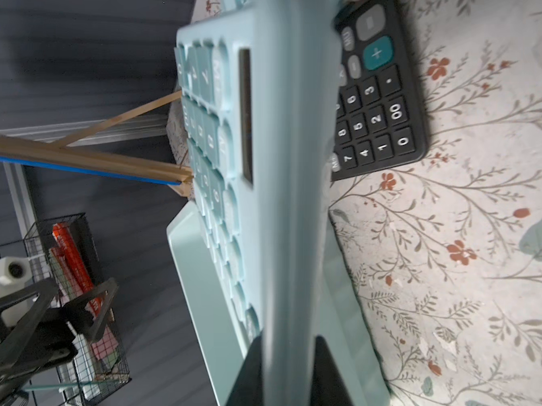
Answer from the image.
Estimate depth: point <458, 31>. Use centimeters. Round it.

Maybe 16 centimeters.

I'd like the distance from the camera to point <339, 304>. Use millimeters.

It's 281 millimeters away.

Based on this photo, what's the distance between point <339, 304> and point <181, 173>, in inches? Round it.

Somewhere around 15 inches.

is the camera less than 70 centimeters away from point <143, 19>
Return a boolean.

true

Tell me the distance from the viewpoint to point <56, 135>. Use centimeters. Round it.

It's 75 centimeters away.

